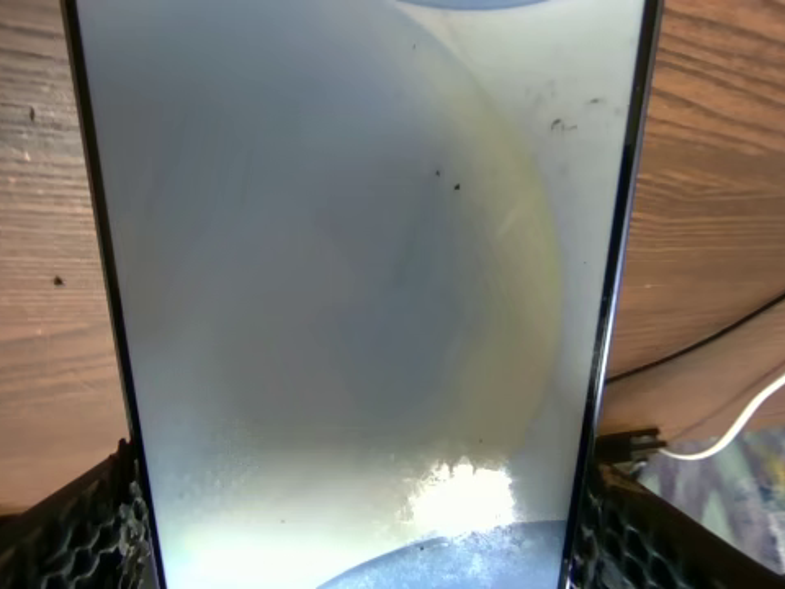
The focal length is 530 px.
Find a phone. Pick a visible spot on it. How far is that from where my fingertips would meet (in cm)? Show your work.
Where the fingertips would meet: pixel (363, 483), depth ≈ 9.5 cm
Phone: pixel (362, 154), depth ≈ 6.9 cm
Ahead = object depth − fingertip depth = 6.9 − 9.5 = -2.6 cm
Right of the fingertips ≈ 0.0 cm
Down from the fingertips ≈ -5.2 cm
Straight-line distance = √(ahead² + right² + down²) = √((-2.6)² + 0.0² + (-5.2)²) = 5.8 cm
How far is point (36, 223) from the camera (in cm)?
16.4
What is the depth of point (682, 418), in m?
0.523
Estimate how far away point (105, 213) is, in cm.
7.2
